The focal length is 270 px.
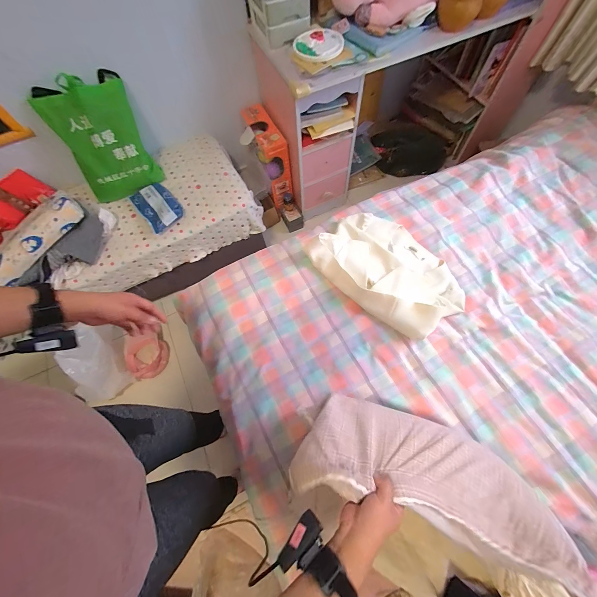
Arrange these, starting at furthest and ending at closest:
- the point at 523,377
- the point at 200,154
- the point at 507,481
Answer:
the point at 200,154, the point at 523,377, the point at 507,481

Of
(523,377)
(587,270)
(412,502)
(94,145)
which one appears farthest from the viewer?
(94,145)

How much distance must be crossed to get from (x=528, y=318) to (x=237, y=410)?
0.87 meters

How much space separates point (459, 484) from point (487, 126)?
163.7 centimetres

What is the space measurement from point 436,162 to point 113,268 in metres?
1.72

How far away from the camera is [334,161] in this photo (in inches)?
49.21

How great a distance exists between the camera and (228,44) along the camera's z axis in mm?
1049

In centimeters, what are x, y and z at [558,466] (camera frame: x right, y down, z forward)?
(64.2, 41.6, 66.0)

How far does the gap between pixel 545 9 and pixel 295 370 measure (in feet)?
5.13

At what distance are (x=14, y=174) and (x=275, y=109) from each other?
1095 mm

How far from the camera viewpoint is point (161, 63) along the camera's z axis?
3.557 ft

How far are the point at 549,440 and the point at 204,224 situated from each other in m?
1.26

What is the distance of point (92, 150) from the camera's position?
104.4 centimetres

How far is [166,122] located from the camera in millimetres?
1378

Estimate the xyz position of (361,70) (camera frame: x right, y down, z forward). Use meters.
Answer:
(0.204, -0.740, 0.870)

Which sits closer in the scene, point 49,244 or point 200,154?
point 49,244

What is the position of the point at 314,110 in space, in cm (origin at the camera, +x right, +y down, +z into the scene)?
(6.1, -71.0, 101.0)

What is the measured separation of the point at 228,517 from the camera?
1029 mm

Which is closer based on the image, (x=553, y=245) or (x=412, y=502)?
(x=412, y=502)

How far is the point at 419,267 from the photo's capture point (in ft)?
2.76

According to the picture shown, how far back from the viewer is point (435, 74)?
4.555ft

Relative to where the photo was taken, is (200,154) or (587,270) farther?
(200,154)

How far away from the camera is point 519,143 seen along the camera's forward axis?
1.02 meters
